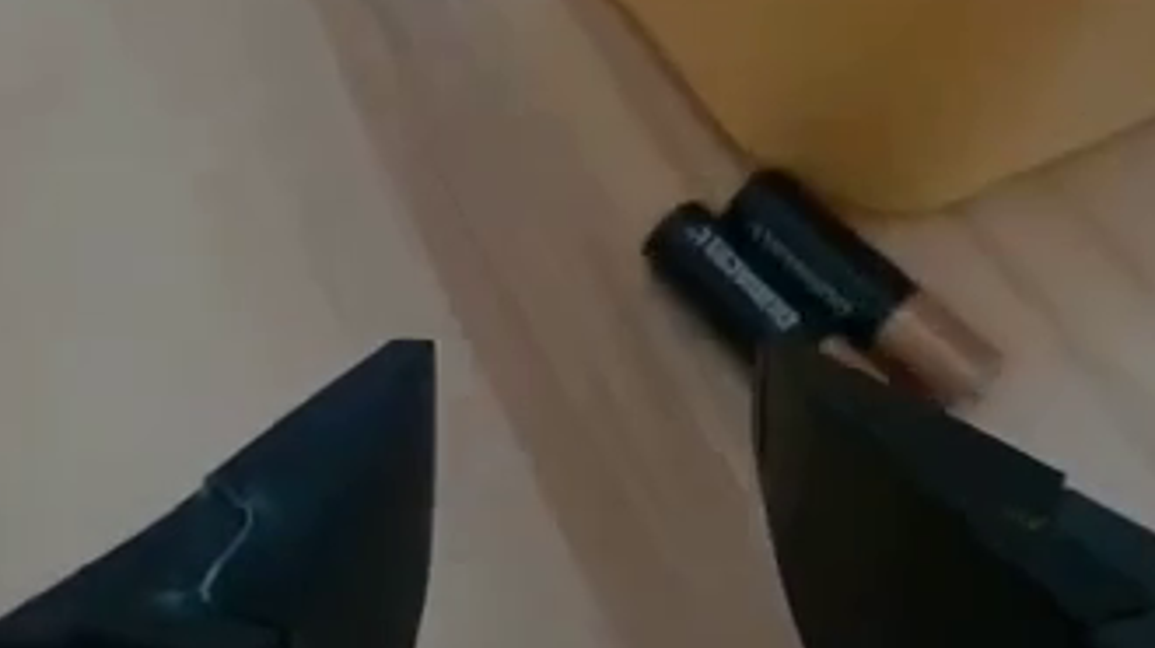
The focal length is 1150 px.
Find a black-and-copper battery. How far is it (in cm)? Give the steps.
Position in the image: (862, 302)
Edges: (735, 196), (974, 395)
Span in pixels = √((974 - 735)² + (395 - 196)²) = 311 px
Real span ≈ 4.8 cm
Distance = focal length · real span / span in pixels = 1150 · 4.8 / 311 = 17.7 cm
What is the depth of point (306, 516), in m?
0.07
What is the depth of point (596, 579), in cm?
16.2
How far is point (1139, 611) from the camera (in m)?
0.06
